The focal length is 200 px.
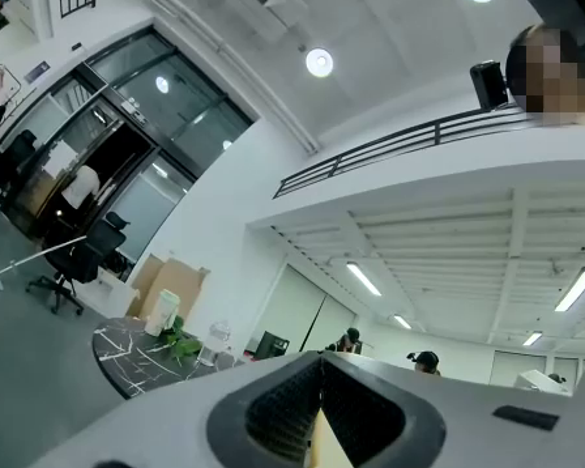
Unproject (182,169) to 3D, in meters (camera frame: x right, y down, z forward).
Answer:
(-1.785, -1.062, 3.008)

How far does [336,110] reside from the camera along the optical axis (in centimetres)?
350.3

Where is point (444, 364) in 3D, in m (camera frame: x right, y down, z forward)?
(3.744, 3.201, 3.402)

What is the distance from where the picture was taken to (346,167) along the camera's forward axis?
2.483m

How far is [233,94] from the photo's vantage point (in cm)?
349.2

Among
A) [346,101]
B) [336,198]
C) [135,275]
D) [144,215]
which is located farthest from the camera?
[346,101]

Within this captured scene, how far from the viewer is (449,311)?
2877 mm

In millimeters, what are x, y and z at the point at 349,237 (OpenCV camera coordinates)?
(710, 34, 2403)

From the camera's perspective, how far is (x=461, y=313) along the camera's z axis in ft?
8.803

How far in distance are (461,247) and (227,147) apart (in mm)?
3990

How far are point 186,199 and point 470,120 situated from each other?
3664mm

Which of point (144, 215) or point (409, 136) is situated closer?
point (409, 136)

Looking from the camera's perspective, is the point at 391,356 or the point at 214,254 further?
the point at 391,356

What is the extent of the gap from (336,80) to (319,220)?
2659mm

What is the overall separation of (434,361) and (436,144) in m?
1.829

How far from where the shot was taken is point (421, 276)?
2518 millimetres

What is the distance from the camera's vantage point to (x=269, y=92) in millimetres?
3388

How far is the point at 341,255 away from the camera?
328.7cm

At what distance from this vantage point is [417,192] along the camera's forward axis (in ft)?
4.286

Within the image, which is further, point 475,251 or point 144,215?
point 144,215

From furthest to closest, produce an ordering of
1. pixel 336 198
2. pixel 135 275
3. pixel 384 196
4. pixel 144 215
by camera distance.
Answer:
pixel 144 215
pixel 135 275
pixel 336 198
pixel 384 196

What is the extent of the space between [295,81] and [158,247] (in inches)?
149.20

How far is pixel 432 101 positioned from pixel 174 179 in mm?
4266
